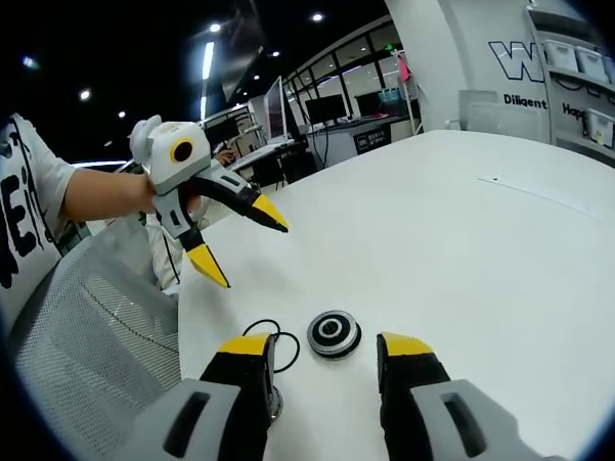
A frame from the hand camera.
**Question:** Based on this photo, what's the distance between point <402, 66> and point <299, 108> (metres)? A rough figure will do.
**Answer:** 3.03 metres.

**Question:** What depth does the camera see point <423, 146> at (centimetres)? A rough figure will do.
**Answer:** 62 centimetres.

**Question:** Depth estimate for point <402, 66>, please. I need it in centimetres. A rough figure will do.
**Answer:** 168 centimetres.

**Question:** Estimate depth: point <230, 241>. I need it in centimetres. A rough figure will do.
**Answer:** 42 centimetres.

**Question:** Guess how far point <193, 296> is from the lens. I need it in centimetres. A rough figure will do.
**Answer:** 29 centimetres.

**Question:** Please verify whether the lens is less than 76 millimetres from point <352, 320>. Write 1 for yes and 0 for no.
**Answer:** 0

